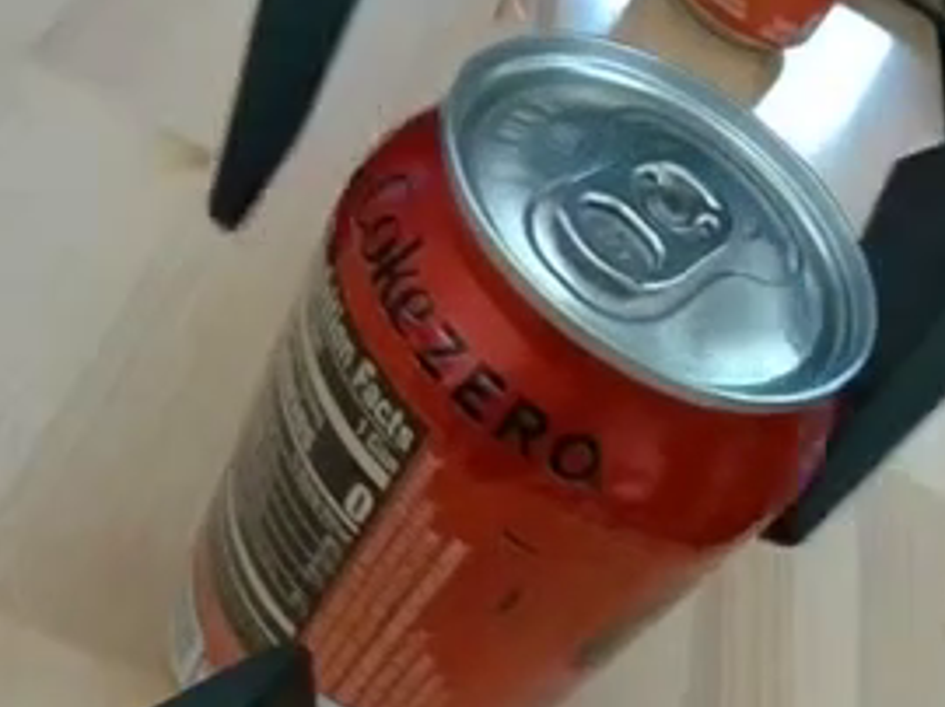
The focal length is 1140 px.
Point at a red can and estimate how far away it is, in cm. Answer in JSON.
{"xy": [572, 344], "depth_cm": 11.5}
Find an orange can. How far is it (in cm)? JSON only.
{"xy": [768, 12], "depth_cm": 40.5}
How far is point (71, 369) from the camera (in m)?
0.22
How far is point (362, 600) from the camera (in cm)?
14.2
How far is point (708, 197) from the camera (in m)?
0.13
